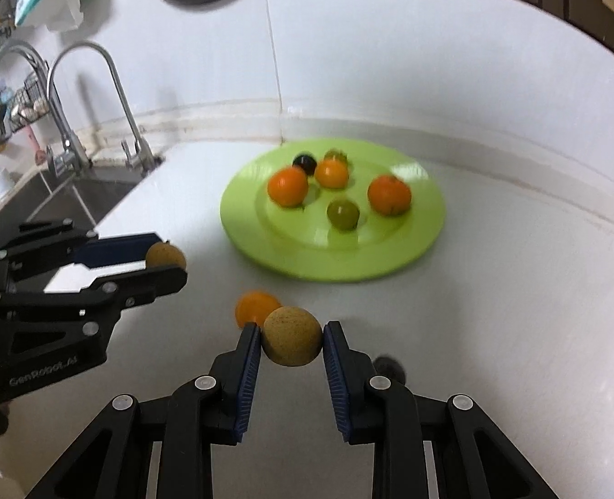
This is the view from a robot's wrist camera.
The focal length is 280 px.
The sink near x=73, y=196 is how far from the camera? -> 42cm
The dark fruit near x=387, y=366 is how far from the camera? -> 14cm
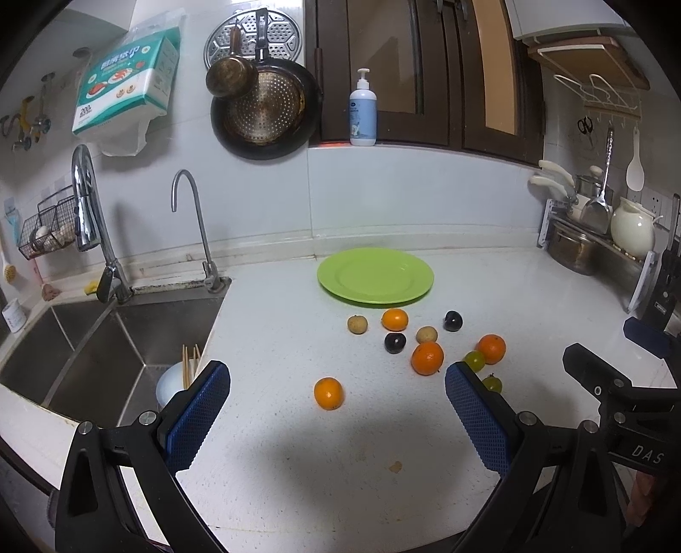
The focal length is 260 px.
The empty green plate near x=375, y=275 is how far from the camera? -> 50cm
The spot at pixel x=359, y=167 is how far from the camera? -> 52cm
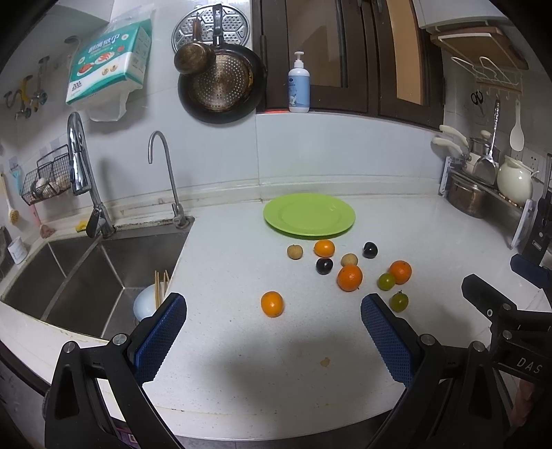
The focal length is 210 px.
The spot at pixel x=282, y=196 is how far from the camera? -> 57cm
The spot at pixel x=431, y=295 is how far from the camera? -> 27cm
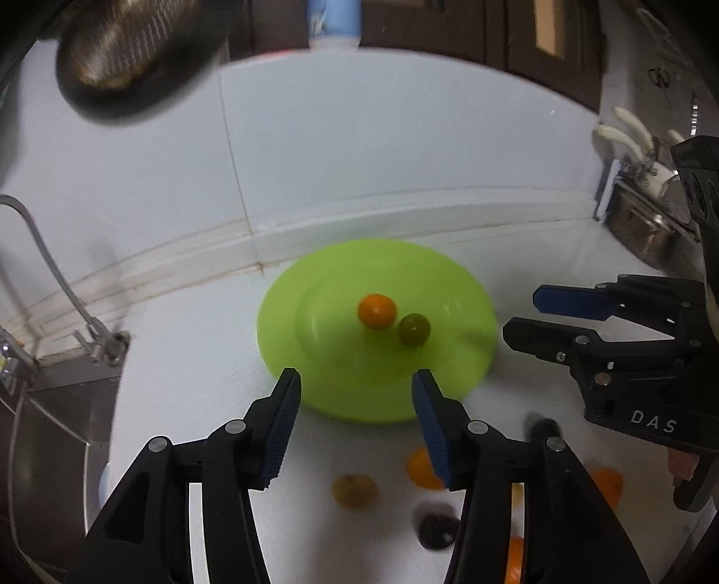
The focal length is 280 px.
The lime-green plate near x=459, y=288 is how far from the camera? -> 26cm
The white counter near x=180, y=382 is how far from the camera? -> 21cm
